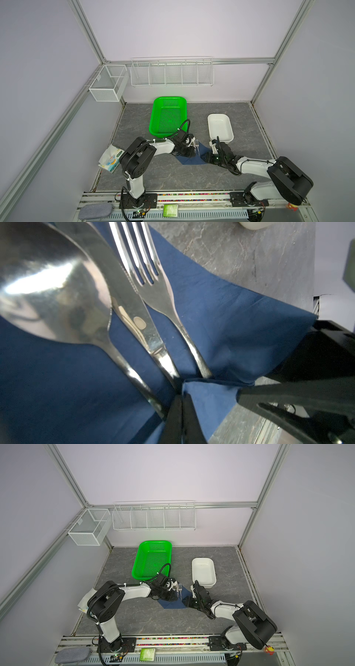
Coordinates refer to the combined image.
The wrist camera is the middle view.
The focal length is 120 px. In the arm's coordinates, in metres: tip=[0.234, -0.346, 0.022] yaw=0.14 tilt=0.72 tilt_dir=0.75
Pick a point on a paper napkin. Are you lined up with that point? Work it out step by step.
Paper napkin: pixel (220, 314)
Spot straight below the gripper: (174, 399)
Offset right in the image ~ 0.051 m
Offset up in the image ~ 0.064 m
Image right, in the arm's axes = (cos(yaw), sin(yaw)) = (cos(0.14), sin(0.14)) = (0.990, 0.140)
Image up, in the arm's axes = (-sin(yaw), cos(yaw)) = (-0.140, 0.990)
Move = offset right * image right + offset up * image up = 0.051 * (0.990, 0.140) + 0.064 * (-0.140, 0.990) = (0.042, 0.071) m
Goal = tip + move = (0.234, -0.346) + (0.042, 0.071) = (0.276, -0.275) m
Distance to move = sqrt(0.042**2 + 0.071**2) = 0.082 m
Lined up (within 0.02 m)? 0.082 >= 0.02, so no
